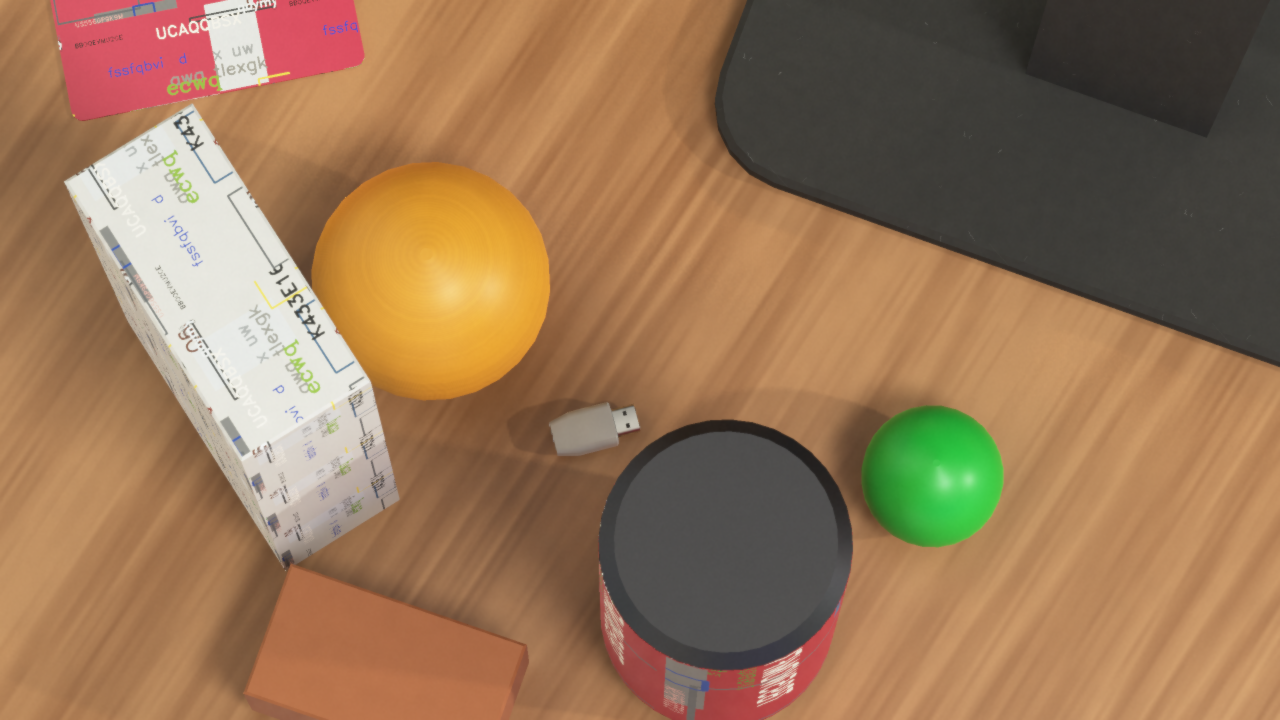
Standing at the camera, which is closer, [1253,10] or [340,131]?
[1253,10]

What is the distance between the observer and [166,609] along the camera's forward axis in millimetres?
1406

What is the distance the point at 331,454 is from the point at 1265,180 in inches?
11.66

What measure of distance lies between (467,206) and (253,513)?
0.10 metres

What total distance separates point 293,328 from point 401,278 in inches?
4.36

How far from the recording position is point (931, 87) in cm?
142.8

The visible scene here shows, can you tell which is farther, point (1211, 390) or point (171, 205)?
point (1211, 390)

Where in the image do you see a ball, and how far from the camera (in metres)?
(932, 476), 1.375 metres

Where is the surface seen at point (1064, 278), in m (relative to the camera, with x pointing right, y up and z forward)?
(0.121, 0.023, 1.417)

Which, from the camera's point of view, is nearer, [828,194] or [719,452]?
[719,452]

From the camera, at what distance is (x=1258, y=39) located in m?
1.43

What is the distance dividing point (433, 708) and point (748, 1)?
0.748 ft

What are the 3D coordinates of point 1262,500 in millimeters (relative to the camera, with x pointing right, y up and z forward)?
(177, -40, 1414)

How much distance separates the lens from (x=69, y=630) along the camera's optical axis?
140.5 cm

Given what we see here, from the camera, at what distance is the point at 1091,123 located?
1426 millimetres

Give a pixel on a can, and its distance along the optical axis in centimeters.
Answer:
(722, 571), 128.5 centimeters

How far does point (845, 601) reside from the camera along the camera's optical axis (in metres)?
1.41

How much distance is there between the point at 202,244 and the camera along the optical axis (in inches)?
49.44

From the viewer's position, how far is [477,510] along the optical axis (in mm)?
1412
